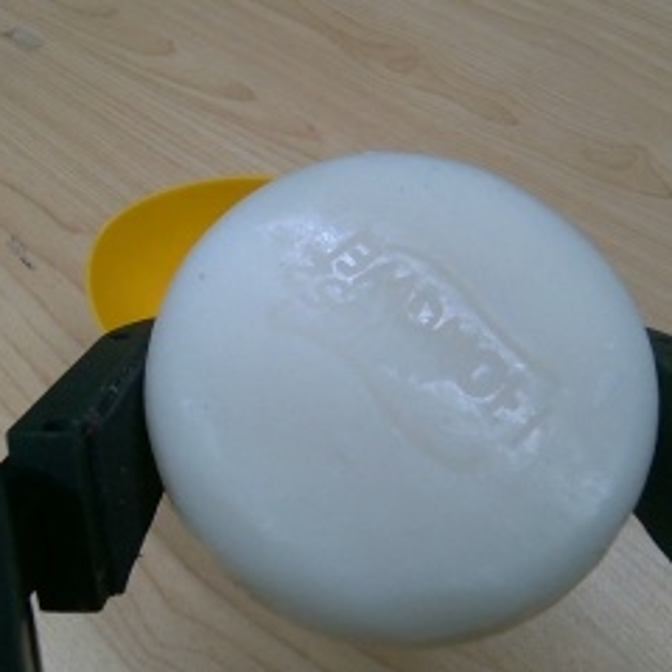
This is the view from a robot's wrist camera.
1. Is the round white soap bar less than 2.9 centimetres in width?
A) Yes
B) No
B
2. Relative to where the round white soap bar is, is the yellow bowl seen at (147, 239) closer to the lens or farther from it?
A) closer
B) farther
B
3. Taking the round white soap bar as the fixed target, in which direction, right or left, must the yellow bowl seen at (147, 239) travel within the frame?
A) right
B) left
A
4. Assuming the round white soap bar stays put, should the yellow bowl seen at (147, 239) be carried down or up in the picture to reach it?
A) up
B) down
B
